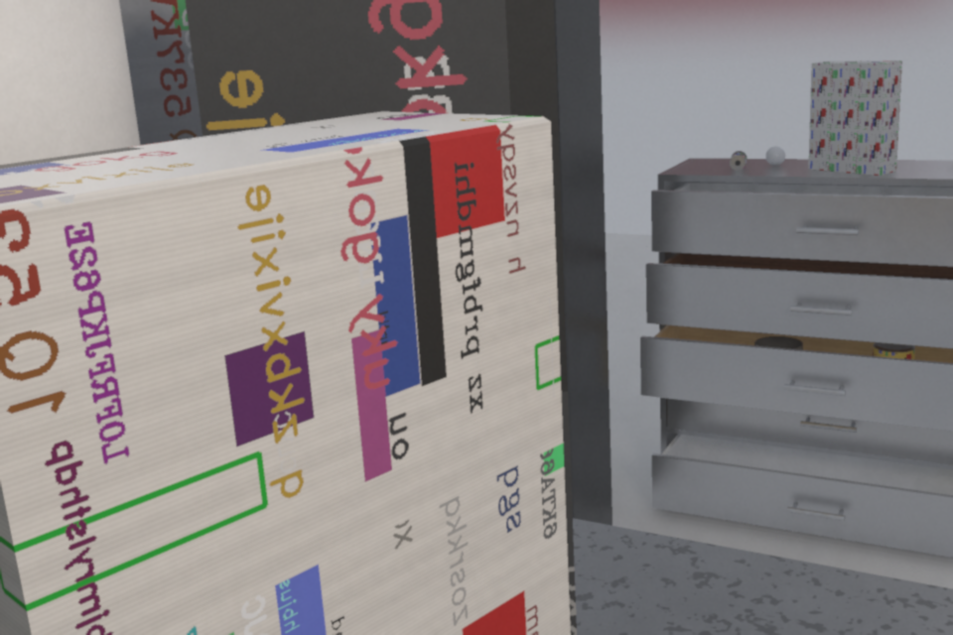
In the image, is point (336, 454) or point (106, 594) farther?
point (336, 454)

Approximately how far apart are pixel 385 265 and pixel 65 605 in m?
0.056

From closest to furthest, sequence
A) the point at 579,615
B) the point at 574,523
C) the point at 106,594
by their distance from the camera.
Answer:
1. the point at 106,594
2. the point at 579,615
3. the point at 574,523

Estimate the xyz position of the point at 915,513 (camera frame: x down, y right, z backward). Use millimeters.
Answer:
(370, 830, -1986)

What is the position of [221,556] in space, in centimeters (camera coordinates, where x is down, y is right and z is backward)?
(2.9, -3.1, -12.8)

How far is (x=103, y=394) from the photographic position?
11.3cm

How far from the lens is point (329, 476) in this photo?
138 mm

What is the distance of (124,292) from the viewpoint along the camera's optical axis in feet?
0.371

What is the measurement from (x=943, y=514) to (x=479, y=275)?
204.3 centimetres

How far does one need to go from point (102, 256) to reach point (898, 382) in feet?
6.350

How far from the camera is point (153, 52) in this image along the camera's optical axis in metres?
0.298

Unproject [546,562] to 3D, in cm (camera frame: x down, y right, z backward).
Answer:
(4.1, 1.2, -17.5)

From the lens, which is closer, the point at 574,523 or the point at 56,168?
the point at 56,168

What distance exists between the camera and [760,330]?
2.006 metres

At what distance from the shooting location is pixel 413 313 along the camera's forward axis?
14.4 centimetres

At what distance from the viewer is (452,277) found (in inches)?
5.84

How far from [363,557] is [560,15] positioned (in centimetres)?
168.4

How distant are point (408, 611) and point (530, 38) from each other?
4.50 inches

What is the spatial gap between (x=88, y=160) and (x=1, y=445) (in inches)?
1.82

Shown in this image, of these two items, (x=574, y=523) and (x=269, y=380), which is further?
(x=574, y=523)

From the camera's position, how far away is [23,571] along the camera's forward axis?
110 mm

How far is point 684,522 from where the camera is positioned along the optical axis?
7.230 ft

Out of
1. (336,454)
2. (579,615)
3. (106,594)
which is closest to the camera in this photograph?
(106,594)
